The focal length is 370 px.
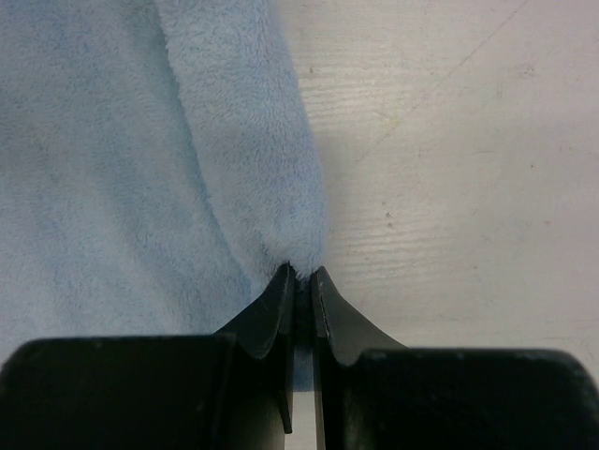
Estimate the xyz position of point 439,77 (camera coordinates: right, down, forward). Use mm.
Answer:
(55, -63, 151)

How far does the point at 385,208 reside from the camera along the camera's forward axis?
16.2 centimetres

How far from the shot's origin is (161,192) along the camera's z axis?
0.144 m

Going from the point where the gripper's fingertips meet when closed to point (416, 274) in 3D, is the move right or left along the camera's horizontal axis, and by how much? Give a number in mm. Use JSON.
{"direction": "right", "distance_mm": 52}

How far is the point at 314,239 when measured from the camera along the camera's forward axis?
0.137 meters

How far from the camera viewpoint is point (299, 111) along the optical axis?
0.432 ft

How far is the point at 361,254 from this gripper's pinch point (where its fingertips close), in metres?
0.032

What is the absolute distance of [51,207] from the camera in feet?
0.477

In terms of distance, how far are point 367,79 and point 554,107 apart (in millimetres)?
82

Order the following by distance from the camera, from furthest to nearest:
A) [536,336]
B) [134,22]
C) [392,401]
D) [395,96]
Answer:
1. [536,336]
2. [395,96]
3. [134,22]
4. [392,401]

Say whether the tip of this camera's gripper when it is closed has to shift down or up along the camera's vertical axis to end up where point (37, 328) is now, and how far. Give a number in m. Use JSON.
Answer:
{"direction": "down", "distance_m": 0.024}

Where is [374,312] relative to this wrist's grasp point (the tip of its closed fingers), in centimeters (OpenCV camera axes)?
(3.3, 2.0, 2.3)

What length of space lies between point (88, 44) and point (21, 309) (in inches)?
4.40

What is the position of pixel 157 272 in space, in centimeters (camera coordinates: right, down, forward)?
(-6.1, 1.7, 15.1)

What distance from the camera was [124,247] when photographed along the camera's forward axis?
0.149 m

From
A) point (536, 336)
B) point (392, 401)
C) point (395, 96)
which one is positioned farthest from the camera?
point (536, 336)

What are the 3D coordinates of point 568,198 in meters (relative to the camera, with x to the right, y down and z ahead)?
(0.118, -0.015, 0.165)

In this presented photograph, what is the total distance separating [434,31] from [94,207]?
154 millimetres

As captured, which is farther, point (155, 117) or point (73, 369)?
point (155, 117)

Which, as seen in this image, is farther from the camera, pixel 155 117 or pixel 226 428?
pixel 155 117

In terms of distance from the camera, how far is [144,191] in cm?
14.4

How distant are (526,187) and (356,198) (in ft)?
0.252

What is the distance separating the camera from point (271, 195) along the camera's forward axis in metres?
0.136

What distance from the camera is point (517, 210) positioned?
165mm

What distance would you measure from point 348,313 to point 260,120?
75mm

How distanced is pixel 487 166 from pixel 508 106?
26mm

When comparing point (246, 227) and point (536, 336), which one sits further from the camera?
point (536, 336)
